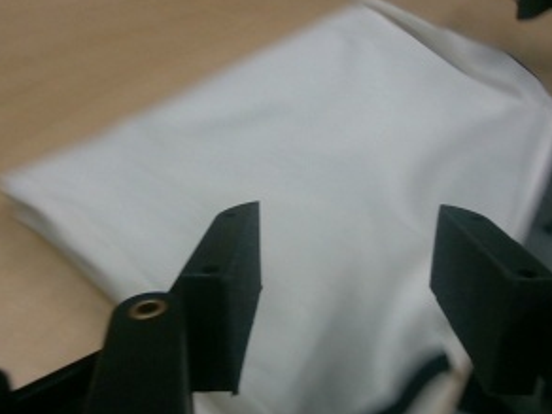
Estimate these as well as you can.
Question: The point at (184,201) or the point at (184,89): which one is farther away from the camera?
Answer: I'd go with the point at (184,89).

Question: I need the actual distance from the point at (422,231) to the cloth @ (333,137), not the on-screen one.
Answer: I'd say 0.079 m.

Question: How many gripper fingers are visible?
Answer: There are two gripper fingers.

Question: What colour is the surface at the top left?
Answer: Light brown

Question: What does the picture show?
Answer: A blurry close-up of white fabric lying on a light brown wooden-looking surface, with two black gripper fingers in front of it.

Question: How far does the cloth @ (333,137) lie from the point of view of this shot?
Answer: Close to 0.248 m.

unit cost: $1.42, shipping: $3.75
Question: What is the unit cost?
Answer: $1.42

